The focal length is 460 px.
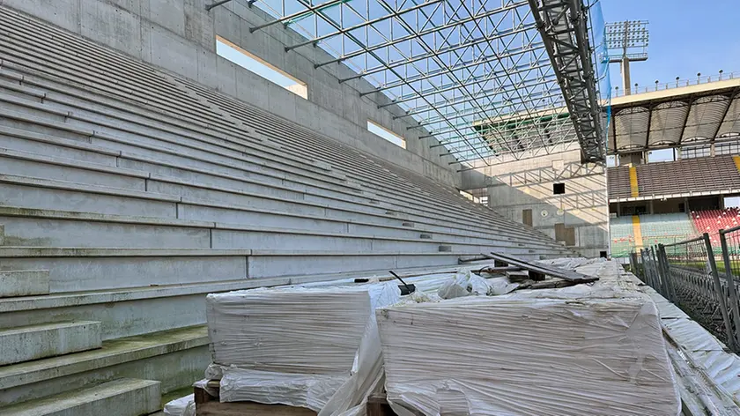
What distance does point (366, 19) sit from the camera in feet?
45.2

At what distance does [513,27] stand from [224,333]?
15619mm

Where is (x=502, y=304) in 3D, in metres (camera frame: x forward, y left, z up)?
(1.42, -0.41, -0.30)

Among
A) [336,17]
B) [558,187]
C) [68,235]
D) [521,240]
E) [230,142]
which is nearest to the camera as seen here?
[68,235]

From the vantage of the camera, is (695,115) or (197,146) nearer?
(197,146)

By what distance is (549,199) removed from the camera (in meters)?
26.3

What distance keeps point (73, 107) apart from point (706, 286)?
858 centimetres

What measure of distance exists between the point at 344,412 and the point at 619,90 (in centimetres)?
3590

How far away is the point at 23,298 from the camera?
257 centimetres

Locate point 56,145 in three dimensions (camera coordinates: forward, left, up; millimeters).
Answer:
(4453, 3037, 602)

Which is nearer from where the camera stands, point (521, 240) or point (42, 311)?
point (42, 311)

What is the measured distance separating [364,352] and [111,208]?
3.23m

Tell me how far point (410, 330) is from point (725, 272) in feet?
15.1

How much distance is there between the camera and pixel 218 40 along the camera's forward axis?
12.8 metres

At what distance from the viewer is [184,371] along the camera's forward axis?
2.96 metres

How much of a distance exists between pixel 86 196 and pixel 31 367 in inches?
75.2

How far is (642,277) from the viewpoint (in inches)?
583

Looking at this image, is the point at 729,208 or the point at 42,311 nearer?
the point at 42,311

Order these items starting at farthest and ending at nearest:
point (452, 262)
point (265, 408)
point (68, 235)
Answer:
point (452, 262) → point (68, 235) → point (265, 408)

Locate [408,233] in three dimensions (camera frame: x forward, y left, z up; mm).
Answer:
(9922, -828, -542)

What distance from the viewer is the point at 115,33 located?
33.3 feet

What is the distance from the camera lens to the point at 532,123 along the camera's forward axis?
24094 millimetres

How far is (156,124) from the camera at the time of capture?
688 cm
